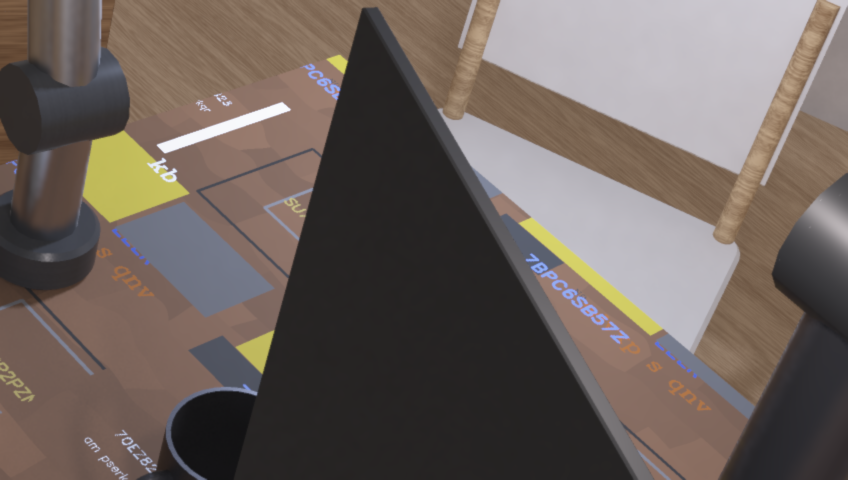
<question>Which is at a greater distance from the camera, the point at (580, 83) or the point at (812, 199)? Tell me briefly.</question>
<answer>My answer is the point at (812, 199).</answer>
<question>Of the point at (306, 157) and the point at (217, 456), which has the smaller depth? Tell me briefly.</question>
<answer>Going with the point at (217, 456).</answer>
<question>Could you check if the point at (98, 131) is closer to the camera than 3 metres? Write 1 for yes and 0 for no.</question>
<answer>1</answer>
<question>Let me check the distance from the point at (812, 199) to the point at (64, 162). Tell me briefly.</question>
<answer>The distance is about 2.26 metres.</answer>
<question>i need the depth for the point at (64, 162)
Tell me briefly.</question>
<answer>The depth is 1.33 metres.</answer>
